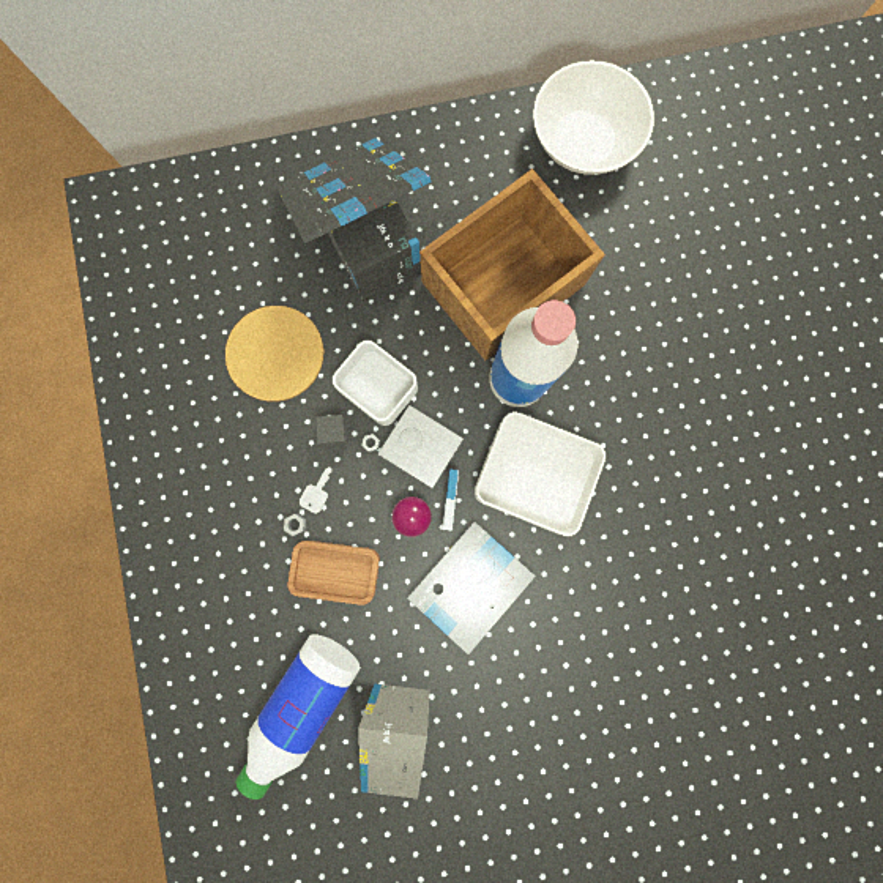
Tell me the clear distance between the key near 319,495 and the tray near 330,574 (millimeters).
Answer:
29 mm.
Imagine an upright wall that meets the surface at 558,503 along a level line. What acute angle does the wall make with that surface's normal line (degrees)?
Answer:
0°.
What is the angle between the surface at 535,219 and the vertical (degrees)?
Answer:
1°.
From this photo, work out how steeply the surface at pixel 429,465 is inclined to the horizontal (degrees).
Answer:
0°.
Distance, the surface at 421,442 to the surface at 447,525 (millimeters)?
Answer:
90 mm.
